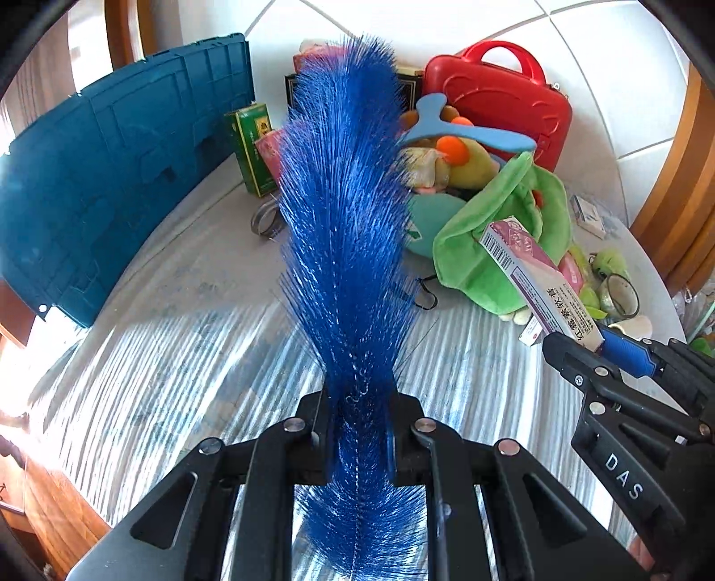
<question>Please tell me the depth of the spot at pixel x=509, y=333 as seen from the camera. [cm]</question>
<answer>Its depth is about 29.4 cm.</answer>
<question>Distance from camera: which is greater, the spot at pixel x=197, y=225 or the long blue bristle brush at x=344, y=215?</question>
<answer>The spot at pixel x=197, y=225 sits farther back.</answer>
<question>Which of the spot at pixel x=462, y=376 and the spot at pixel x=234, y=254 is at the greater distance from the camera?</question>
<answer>The spot at pixel x=234, y=254 is further away.</answer>
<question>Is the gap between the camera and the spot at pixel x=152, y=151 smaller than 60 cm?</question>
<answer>Yes.</answer>
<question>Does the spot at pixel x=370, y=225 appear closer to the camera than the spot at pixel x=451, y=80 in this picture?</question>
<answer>Yes.</answer>
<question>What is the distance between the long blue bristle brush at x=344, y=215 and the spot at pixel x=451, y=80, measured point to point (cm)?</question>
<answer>approx 46.7 cm</answer>
